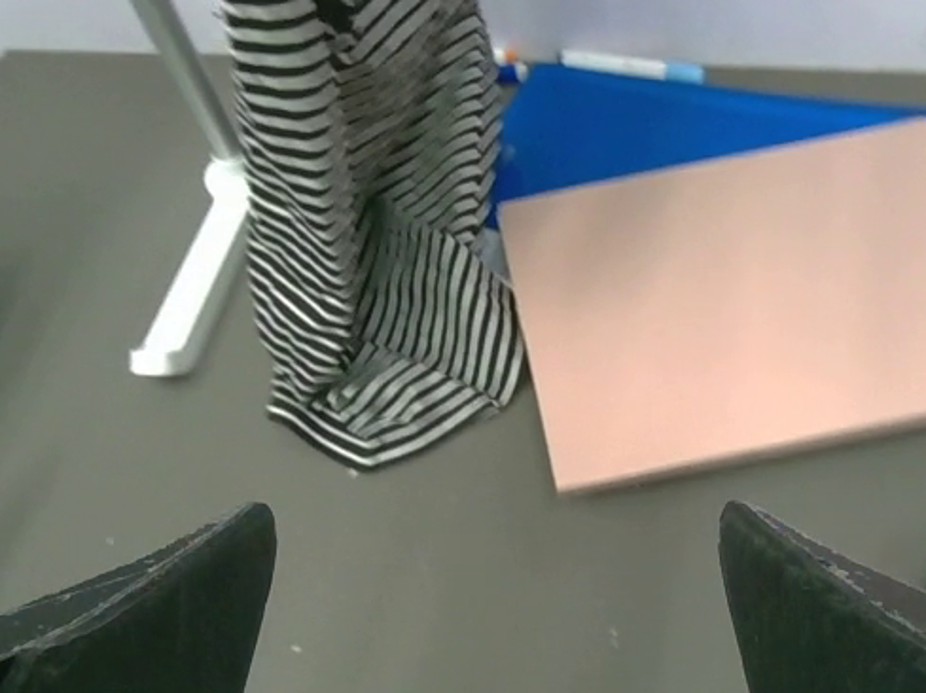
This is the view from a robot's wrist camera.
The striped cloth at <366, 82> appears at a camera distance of thirty-seven centimetres.
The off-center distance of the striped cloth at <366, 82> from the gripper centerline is seven centimetres left.
